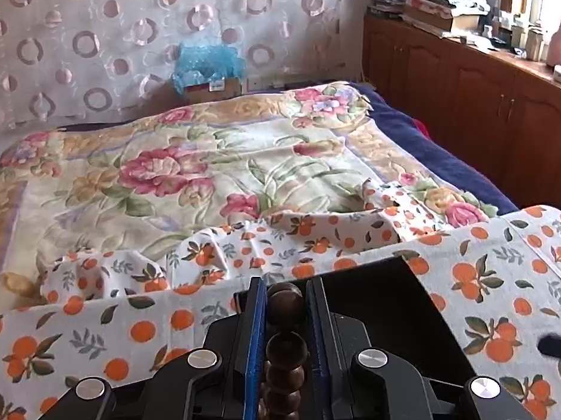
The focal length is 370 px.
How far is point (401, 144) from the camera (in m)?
1.139
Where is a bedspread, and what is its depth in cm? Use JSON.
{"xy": [143, 183], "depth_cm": 95.9}
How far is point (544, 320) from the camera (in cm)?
26.7
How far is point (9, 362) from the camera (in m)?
0.228
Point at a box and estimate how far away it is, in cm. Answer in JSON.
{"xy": [209, 92], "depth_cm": 174.1}
